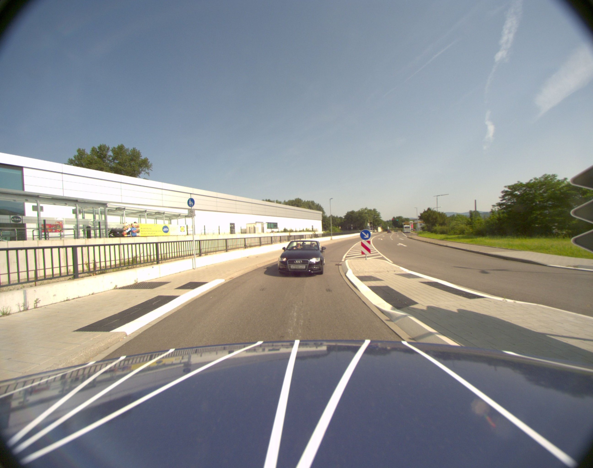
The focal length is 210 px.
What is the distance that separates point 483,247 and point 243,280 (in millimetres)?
21198

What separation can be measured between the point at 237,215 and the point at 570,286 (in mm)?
36610

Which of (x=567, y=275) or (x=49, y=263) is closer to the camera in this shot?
(x=567, y=275)

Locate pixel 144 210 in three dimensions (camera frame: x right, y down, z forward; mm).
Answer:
(-14521, -2436, 19775)

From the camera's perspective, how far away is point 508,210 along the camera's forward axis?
27.6 metres

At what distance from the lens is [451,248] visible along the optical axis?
19830 mm

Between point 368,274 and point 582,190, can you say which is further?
point 368,274

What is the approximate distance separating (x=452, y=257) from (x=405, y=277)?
869 cm

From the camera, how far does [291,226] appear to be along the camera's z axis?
5401 cm

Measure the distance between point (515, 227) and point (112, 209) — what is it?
43.7 metres

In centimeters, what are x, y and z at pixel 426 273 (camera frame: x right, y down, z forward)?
(563, 164, 912)

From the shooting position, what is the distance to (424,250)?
761 inches

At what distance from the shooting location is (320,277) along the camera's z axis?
8.41m

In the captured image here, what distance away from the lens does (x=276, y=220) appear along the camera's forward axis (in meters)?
48.2

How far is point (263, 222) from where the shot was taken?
44.0 metres

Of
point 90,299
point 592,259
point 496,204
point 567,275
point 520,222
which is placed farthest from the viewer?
point 496,204

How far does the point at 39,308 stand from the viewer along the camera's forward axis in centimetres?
459

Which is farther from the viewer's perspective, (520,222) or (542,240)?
(520,222)

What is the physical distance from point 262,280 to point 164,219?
24.3 m

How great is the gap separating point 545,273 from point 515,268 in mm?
1404

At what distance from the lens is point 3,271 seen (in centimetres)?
975

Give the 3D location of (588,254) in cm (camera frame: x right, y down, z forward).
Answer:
(411, 26, 294)

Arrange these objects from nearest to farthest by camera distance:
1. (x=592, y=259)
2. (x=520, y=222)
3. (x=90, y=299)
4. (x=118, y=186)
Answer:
(x=592, y=259)
(x=90, y=299)
(x=118, y=186)
(x=520, y=222)
